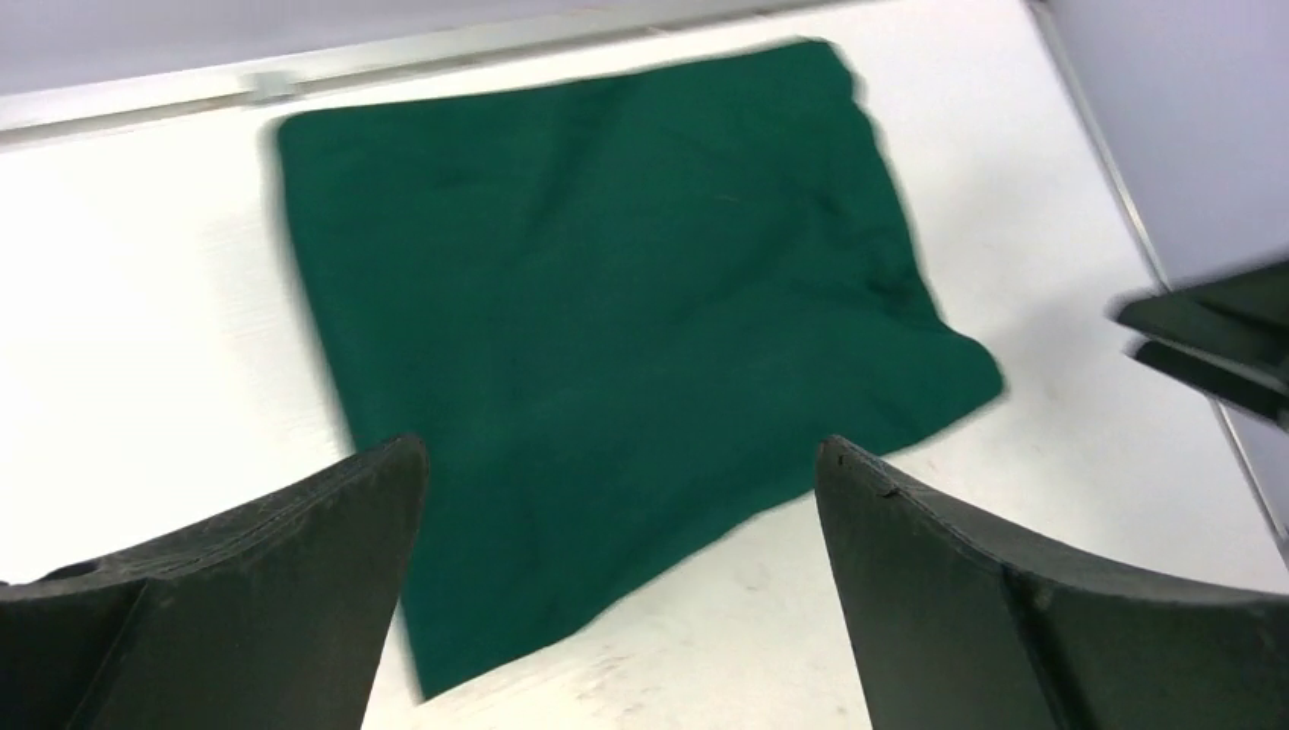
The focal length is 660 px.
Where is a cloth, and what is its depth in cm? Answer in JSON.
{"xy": [619, 300], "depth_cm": 39.5}
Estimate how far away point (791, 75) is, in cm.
42.2
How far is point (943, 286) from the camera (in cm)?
54.7
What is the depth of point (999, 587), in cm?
7.3
